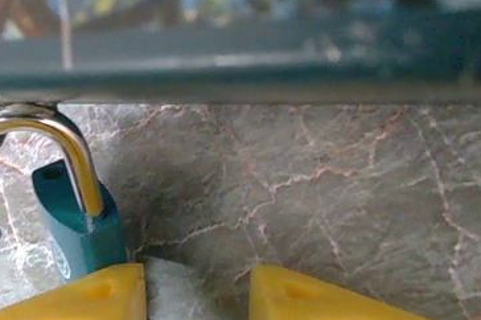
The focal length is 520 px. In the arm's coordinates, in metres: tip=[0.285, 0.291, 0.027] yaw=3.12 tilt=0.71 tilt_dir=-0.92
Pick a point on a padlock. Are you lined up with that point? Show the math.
Padlock: pixel (89, 243)
Spot straight below the gripper: (225, 275)
Gap right in the picture ~ -0.012 m
Gap up in the picture ~ 0.010 m
Picture right, in the arm's axes = (cos(yaw), sin(yaw)) = (cos(3.12), sin(3.12)) = (-1.000, 0.022)
Picture up, in the arm's axes = (-sin(yaw), cos(yaw)) = (-0.022, -1.000)
Move = gap right * picture right + gap up * picture up = -0.012 * (-1.000, 0.022) + 0.010 * (-0.022, -1.000) = (0.012, -0.010) m
New position = tip + move = (0.285, 0.291) + (0.012, -0.010) = (0.297, 0.281) m
Length of the move = sqrt(0.012**2 + (-0.010)**2) = 0.016 m
Lined up (within 0.02 m)? 0.016 < 0.02, so yes
